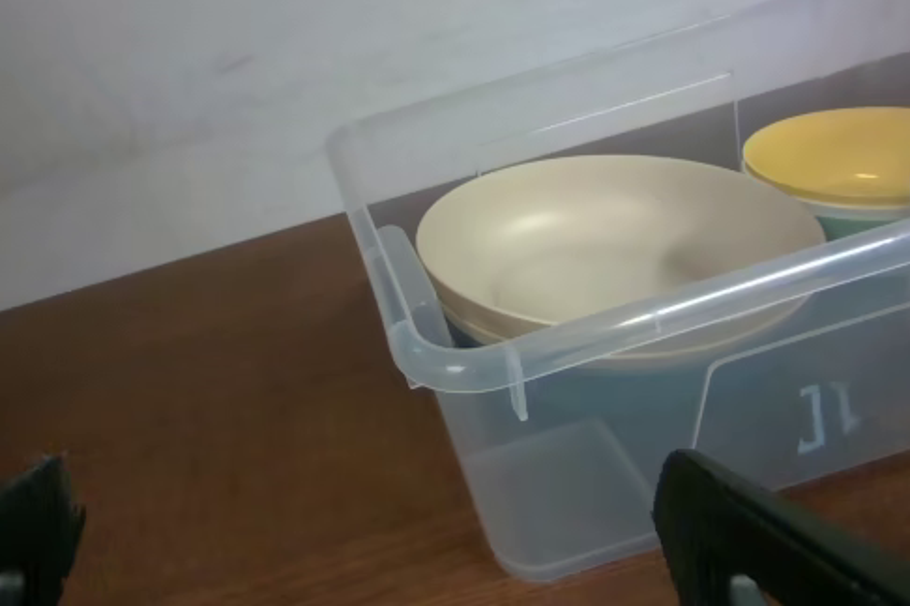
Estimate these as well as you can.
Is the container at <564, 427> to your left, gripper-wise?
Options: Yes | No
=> No
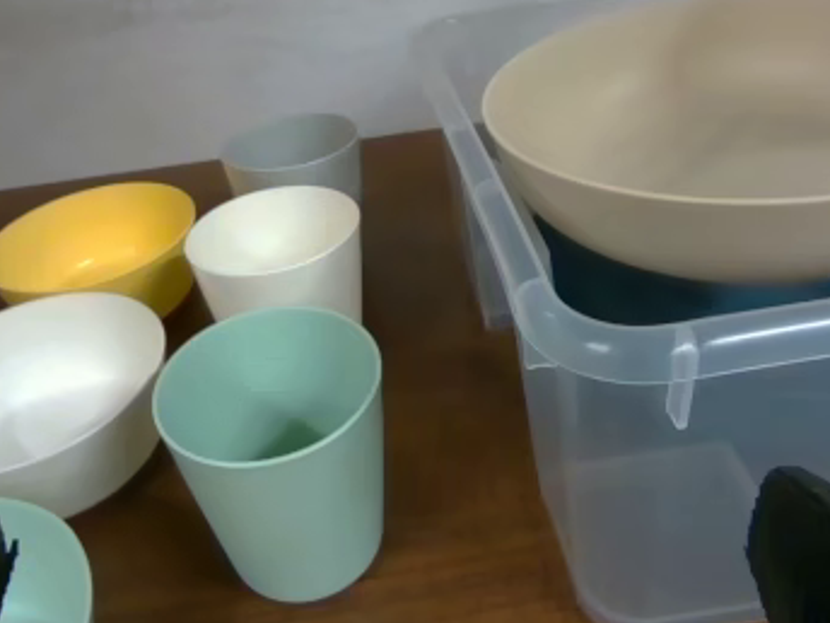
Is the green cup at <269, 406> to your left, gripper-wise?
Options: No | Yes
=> Yes
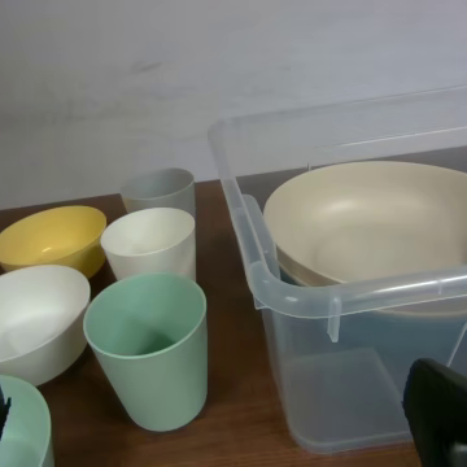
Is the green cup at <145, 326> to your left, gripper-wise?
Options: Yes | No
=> Yes
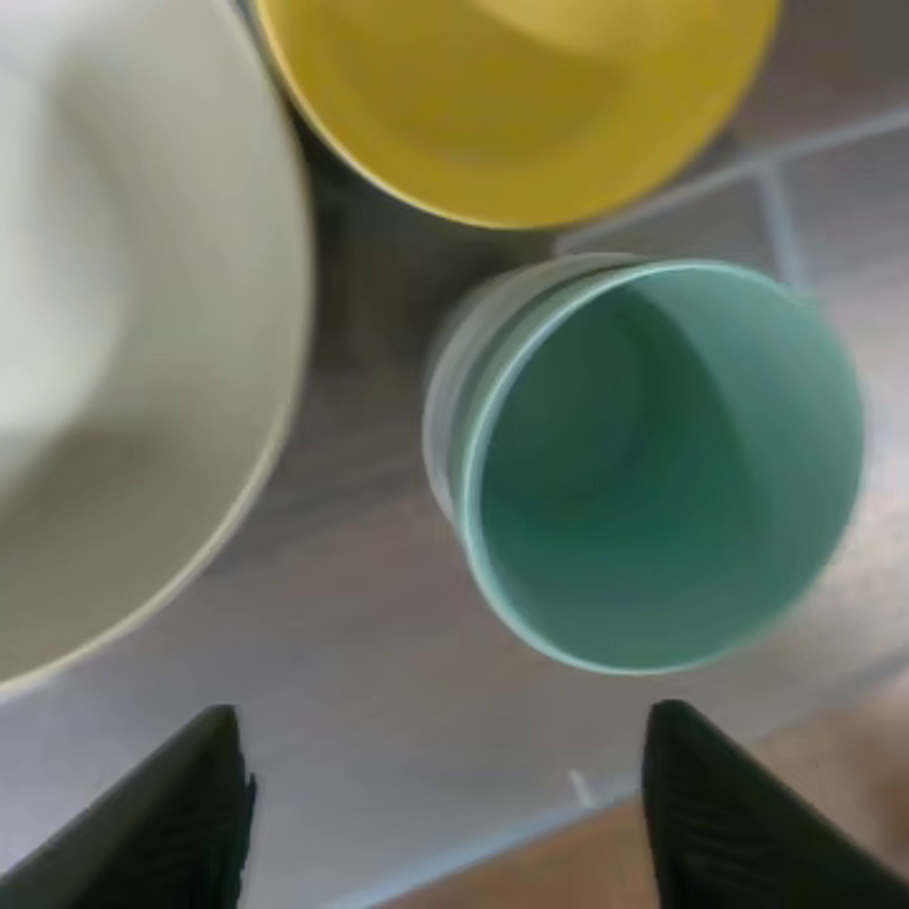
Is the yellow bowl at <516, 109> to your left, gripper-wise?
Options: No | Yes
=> No
